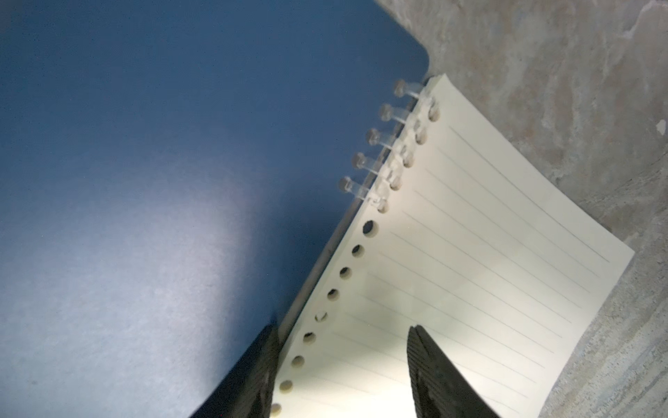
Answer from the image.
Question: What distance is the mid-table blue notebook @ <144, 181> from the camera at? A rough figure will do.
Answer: 8 centimeters

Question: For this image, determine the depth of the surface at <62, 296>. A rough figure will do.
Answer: 8 centimeters

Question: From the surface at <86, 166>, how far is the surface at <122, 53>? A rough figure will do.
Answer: 3 centimeters

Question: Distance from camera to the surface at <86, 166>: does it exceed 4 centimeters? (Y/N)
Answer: Y

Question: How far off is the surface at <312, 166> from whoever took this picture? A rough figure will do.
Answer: 9 centimeters

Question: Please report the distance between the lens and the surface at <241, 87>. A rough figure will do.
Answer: 8 centimeters

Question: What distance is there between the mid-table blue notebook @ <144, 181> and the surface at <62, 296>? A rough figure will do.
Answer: 4 centimeters

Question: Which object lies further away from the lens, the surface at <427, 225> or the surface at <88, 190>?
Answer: the surface at <427, 225>

